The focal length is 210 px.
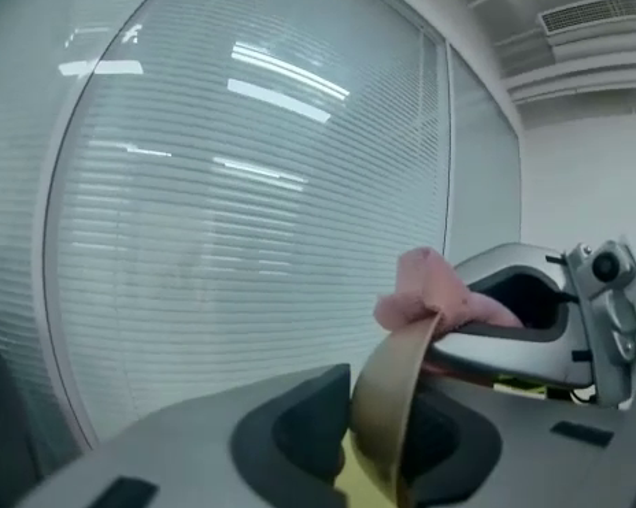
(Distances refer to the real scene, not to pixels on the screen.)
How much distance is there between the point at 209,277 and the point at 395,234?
19.17 inches

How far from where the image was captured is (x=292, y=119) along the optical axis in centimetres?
43.7

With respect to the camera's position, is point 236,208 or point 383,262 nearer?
point 236,208

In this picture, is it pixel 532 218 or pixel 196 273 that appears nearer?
pixel 196 273

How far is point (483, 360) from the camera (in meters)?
0.07

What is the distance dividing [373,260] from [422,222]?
9.65 inches

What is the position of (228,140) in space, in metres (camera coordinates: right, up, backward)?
(-0.186, 0.227, -0.387)

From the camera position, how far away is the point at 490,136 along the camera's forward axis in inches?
33.10

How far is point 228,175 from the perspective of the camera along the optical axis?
39.3cm

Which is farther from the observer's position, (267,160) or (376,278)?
(376,278)

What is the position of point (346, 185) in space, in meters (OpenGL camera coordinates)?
(0.067, 0.173, -0.504)

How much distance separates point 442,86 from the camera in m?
0.68

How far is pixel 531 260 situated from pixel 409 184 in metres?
0.58

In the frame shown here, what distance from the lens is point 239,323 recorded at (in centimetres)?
41.3

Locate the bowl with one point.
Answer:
(385, 389)

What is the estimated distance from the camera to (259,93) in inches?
15.79

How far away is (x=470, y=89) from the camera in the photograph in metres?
0.76

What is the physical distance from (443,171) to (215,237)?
0.77 meters
